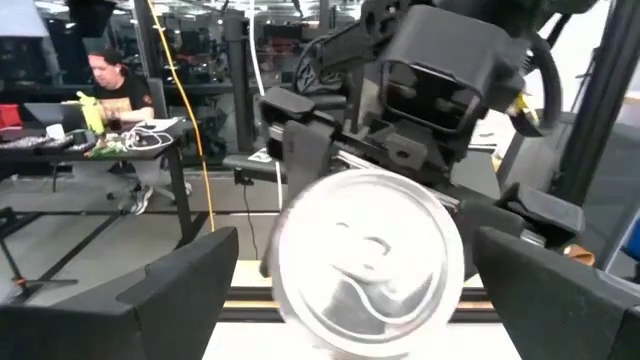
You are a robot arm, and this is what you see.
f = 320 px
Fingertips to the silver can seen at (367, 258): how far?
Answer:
Roughly 0.3 in
